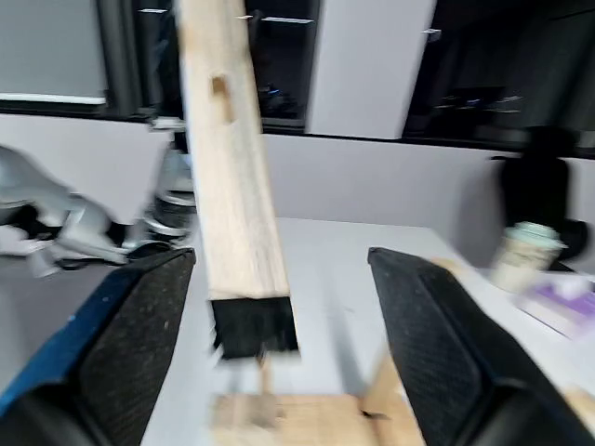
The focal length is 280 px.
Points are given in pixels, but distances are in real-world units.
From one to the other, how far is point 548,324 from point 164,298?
2.476ft

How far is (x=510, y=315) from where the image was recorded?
0.594 meters

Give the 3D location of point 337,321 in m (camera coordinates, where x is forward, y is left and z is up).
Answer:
(0.541, -0.091, -0.158)

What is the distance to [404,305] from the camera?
7.5 cm

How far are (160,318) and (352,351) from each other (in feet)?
1.506

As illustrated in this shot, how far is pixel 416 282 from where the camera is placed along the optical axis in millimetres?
69

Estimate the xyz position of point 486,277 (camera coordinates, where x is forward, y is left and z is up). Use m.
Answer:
(0.716, -0.499, -0.095)

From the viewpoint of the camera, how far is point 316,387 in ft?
1.366

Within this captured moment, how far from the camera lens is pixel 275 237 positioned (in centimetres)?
15.0

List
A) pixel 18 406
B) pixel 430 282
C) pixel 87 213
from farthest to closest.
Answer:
pixel 87 213
pixel 430 282
pixel 18 406

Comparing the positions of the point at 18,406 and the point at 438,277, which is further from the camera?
the point at 438,277

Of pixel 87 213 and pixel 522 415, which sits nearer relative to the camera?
pixel 522 415

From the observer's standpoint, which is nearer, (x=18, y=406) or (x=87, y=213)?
(x=18, y=406)

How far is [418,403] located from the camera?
0.229 feet

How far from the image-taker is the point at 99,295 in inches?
2.57

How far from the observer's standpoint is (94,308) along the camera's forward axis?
0.204 feet

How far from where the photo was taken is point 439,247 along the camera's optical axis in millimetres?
838

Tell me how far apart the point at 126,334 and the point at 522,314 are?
2.504 feet

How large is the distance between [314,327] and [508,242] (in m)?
0.501

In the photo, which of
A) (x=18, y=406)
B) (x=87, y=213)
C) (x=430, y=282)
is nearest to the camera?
(x=18, y=406)

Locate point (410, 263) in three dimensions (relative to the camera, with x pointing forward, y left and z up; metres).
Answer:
(0.077, -0.033, -0.006)

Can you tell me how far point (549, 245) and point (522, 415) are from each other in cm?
75.8

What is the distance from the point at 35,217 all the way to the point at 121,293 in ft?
1.282
